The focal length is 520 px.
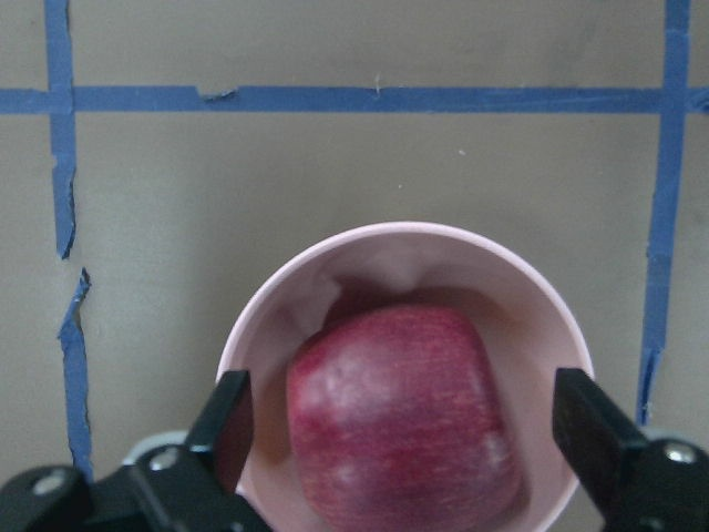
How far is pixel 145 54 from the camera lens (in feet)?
0.66

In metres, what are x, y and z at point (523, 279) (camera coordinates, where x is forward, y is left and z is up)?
(0.161, -0.050, -0.005)

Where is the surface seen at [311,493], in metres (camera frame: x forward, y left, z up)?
(0.162, 0.016, -0.072)

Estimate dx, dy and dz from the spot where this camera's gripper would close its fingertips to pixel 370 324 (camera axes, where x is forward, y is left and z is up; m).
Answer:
(0.012, 0.009, 0.019)

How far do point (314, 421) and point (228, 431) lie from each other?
44mm

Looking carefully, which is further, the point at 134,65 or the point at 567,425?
the point at 134,65

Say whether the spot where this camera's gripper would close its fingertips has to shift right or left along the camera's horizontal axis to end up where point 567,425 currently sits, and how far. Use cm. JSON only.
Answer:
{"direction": "right", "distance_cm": 4.3}

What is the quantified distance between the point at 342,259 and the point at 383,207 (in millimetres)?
37

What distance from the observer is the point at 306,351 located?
0.581ft

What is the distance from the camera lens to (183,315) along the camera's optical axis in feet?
0.70

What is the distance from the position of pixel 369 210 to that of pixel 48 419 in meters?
0.16

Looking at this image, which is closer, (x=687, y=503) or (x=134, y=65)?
(x=687, y=503)

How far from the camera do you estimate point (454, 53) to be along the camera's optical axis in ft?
0.66

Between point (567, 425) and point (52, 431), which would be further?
point (52, 431)

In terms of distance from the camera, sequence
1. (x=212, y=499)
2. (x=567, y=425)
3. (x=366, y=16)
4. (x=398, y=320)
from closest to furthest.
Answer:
(x=212, y=499), (x=567, y=425), (x=398, y=320), (x=366, y=16)

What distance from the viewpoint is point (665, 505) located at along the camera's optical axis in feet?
0.28

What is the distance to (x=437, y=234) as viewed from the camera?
163mm

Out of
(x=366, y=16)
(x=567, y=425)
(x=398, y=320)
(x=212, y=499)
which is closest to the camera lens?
(x=212, y=499)

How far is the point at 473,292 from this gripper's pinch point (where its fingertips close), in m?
0.05

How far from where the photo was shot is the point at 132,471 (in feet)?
0.32

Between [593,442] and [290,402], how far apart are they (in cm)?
9.0

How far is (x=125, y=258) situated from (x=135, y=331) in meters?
0.03

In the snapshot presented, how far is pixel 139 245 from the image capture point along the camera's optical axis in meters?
0.21

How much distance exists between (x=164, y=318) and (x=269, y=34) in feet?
0.40

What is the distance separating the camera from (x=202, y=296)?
21.3 centimetres

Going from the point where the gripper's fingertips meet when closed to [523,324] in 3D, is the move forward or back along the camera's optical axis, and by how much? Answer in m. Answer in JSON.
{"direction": "forward", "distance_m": 0.021}

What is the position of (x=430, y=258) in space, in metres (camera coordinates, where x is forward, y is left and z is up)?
(0.185, -0.024, 0.002)
